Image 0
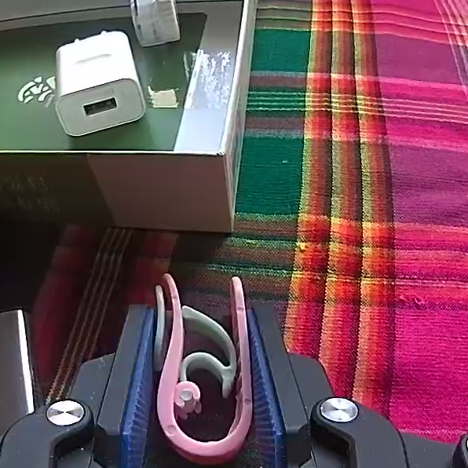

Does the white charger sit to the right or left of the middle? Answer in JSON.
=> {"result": "left"}
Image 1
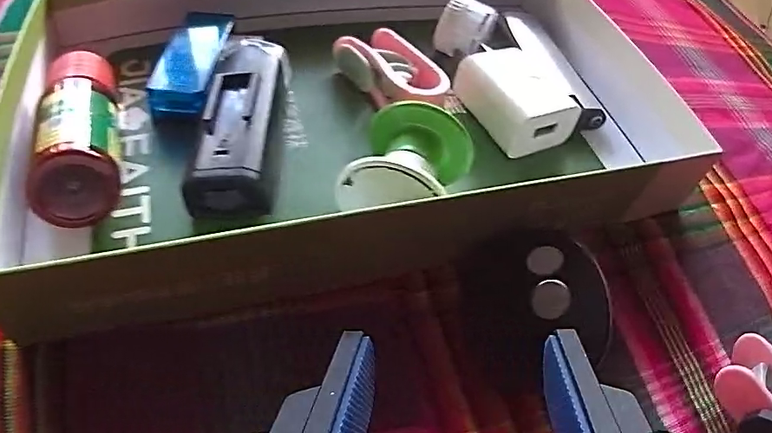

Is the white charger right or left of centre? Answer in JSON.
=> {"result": "right"}
